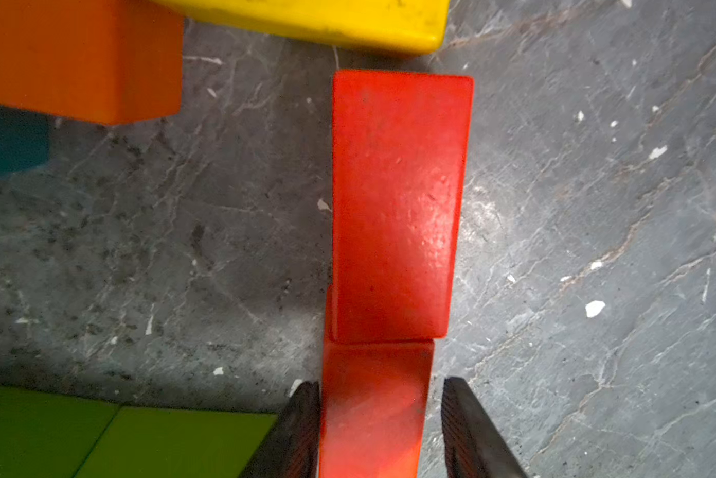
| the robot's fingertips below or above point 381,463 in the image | above |
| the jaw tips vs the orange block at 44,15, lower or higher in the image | lower |
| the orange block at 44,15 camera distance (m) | 0.058 |
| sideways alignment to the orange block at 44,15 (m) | 0.057 left |
